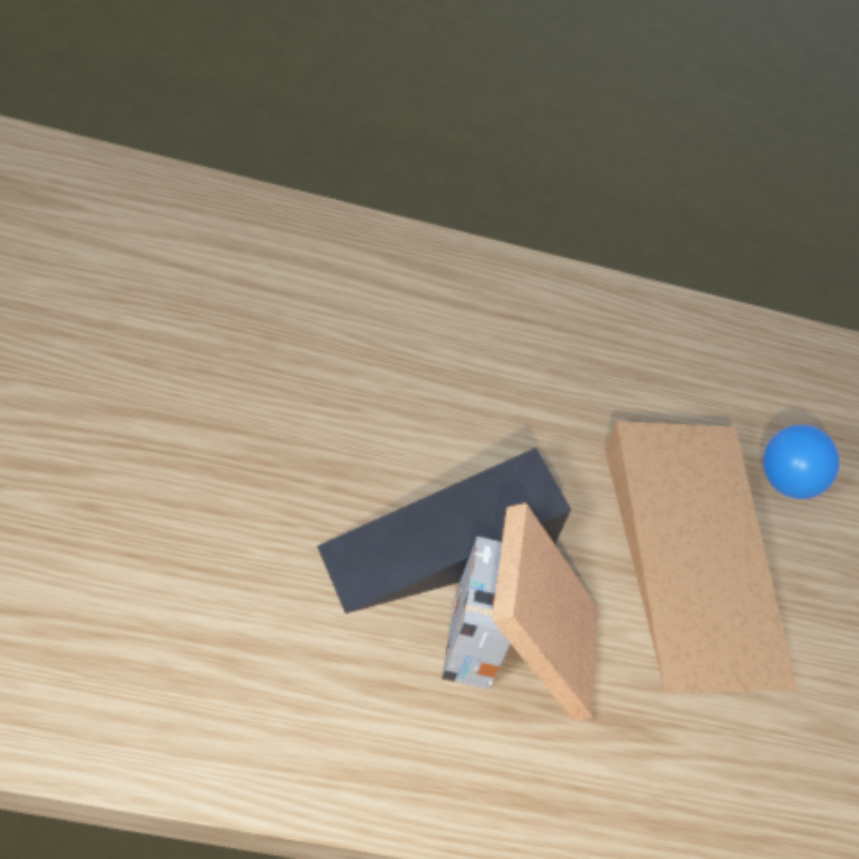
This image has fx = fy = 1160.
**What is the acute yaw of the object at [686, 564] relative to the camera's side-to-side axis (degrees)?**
~84 deg.

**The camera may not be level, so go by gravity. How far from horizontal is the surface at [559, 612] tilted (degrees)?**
~51 deg.

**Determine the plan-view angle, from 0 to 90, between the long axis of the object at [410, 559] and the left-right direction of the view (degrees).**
~23 deg.

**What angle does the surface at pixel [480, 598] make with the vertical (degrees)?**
~90 deg.

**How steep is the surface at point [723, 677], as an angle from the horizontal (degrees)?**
~9 deg.

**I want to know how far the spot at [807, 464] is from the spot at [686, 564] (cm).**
~12.6 cm.

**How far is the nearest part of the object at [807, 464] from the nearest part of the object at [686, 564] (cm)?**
~2.0 cm.

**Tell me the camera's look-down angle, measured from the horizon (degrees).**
~48 deg.

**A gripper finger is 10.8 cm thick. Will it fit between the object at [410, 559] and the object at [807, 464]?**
Yes.

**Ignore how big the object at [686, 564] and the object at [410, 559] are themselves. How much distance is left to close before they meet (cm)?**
~6.1 cm.

